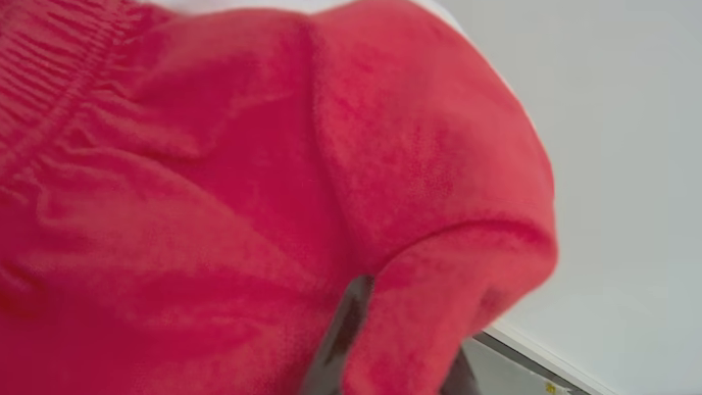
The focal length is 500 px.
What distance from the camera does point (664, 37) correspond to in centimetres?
34.9

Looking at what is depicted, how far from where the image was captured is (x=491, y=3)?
14.53 inches

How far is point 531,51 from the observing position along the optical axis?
15.19 inches

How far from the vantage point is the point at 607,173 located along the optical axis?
1.434 feet

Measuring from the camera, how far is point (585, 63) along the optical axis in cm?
38.1

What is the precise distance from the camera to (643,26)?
1.143 feet

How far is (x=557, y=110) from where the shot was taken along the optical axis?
0.41 metres

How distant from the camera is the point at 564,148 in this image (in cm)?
43.3

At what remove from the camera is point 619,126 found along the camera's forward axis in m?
0.41
